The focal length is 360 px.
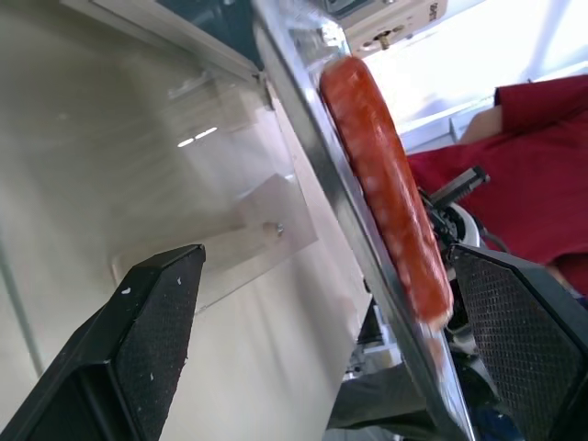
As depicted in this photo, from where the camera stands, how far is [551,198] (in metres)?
0.82

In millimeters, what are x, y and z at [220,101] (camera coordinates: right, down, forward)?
(-61, -102, 302)

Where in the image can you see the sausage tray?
(367, 248)

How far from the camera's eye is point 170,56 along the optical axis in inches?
9.80

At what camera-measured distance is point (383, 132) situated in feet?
0.41

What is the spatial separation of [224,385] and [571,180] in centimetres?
92.2

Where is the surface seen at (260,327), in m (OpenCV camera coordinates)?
(-0.024, 0.075, 0.256)

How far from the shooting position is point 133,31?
0.650 ft

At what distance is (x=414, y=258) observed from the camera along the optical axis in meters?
0.13

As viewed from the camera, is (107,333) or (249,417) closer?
(107,333)

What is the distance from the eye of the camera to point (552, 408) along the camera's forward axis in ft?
0.20

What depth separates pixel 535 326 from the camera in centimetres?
6.7

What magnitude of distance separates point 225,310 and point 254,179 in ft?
0.44

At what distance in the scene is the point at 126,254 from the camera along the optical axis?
170mm

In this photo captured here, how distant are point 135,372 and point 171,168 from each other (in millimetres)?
176

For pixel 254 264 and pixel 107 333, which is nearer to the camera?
pixel 107 333

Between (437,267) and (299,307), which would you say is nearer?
(437,267)

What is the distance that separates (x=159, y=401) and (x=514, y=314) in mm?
73
